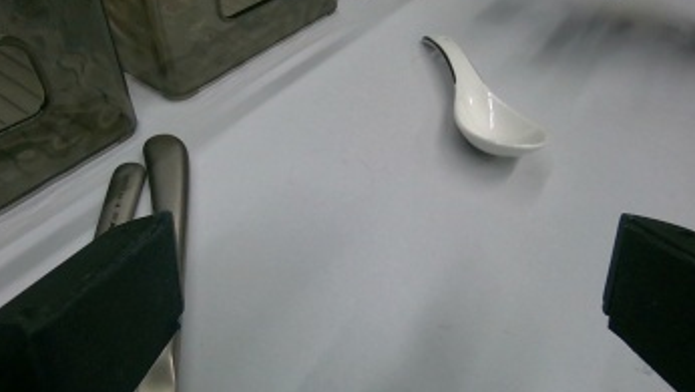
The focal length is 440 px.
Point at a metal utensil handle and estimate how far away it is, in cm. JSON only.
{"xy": [129, 173], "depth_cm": 18.6}
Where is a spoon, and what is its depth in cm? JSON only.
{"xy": [487, 113], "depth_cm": 24.5}
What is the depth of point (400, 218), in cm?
19.3
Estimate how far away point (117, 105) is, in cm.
19.0
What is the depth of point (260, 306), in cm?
15.7
